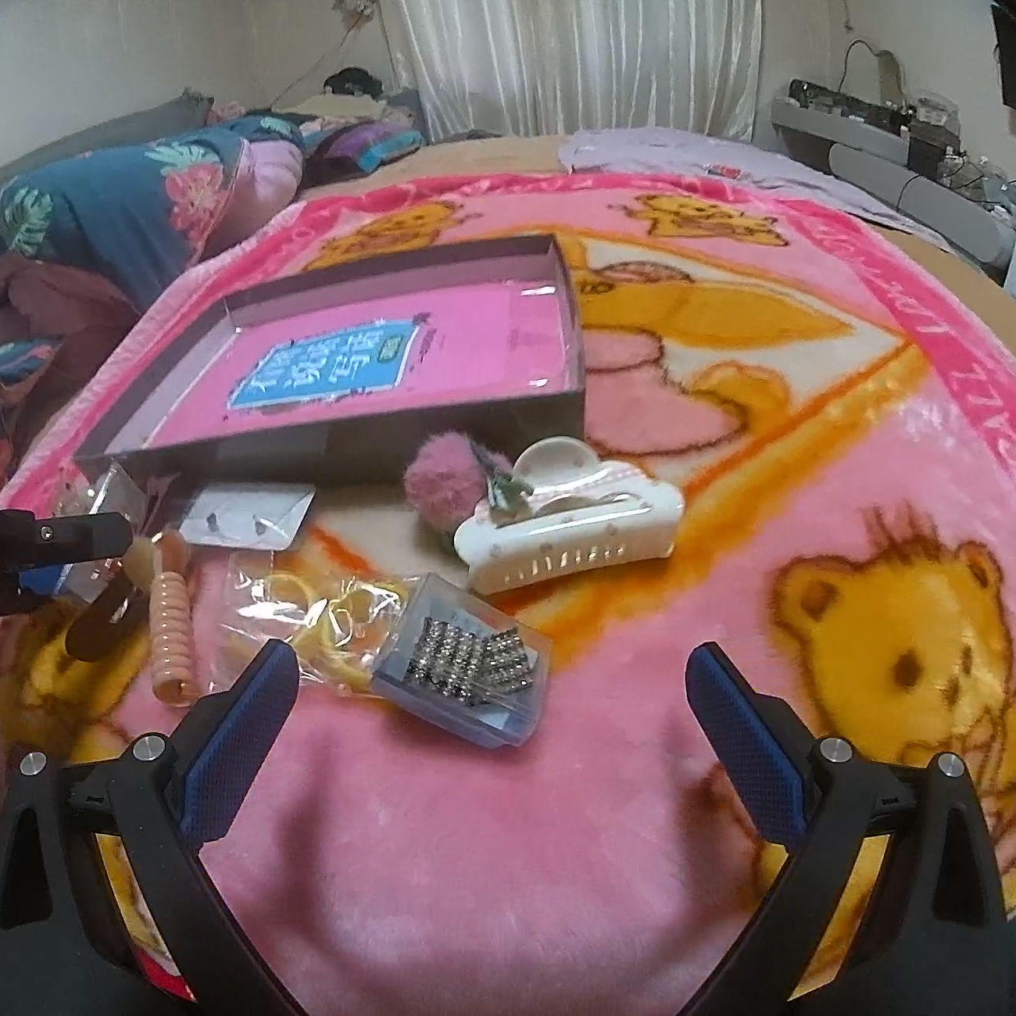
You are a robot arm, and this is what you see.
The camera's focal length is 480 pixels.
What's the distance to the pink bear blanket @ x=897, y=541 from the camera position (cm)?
14.6
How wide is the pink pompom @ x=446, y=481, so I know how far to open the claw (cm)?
2.8
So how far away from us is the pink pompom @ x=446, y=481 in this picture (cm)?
16.4
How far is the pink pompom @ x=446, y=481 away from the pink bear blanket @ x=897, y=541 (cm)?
18.6
